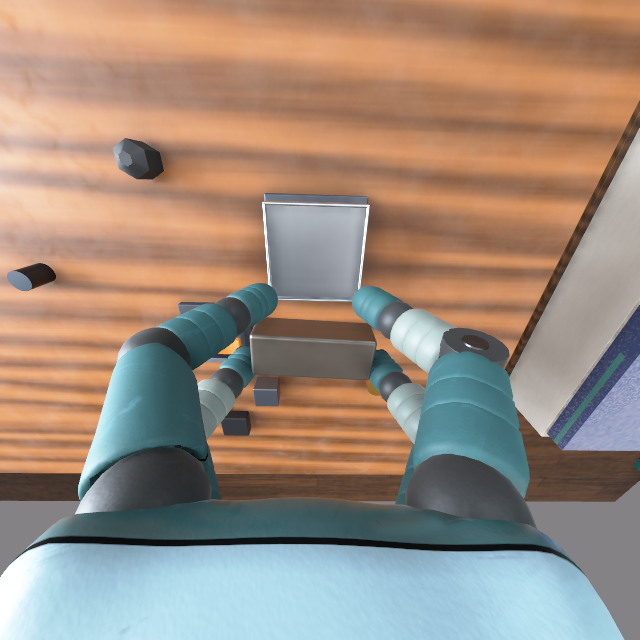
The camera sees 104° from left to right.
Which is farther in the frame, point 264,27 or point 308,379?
point 308,379

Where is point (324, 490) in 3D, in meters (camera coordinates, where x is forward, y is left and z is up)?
(2.036, -0.037, -1.384)

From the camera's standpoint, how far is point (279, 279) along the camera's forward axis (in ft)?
0.90

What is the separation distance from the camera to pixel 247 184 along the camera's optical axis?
0.863 ft

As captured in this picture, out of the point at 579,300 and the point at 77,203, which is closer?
the point at 77,203

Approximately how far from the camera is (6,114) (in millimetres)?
233

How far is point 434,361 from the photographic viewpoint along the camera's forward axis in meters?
0.08

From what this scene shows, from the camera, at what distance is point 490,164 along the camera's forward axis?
0.843ft

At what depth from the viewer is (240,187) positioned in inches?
10.41

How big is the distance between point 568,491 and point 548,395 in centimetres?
201.3

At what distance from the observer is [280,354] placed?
11.9 centimetres

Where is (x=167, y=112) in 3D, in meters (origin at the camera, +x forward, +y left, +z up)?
(0.233, 0.142, 0.193)

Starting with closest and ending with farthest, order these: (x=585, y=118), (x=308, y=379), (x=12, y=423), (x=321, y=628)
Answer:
1. (x=321, y=628)
2. (x=585, y=118)
3. (x=308, y=379)
4. (x=12, y=423)

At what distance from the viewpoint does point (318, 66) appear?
8.64 inches

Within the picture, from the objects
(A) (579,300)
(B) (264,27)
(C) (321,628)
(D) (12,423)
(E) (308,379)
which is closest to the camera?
(C) (321,628)

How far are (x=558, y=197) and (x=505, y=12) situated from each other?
0.17 meters

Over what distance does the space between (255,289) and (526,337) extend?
1.29 meters

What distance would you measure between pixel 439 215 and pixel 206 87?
0.849 ft

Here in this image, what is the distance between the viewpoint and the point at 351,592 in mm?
25

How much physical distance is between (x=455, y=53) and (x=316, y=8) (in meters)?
0.12

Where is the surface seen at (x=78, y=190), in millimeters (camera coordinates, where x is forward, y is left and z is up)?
(264, 254, 136)

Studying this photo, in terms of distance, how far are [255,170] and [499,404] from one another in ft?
0.94

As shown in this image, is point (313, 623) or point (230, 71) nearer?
point (313, 623)
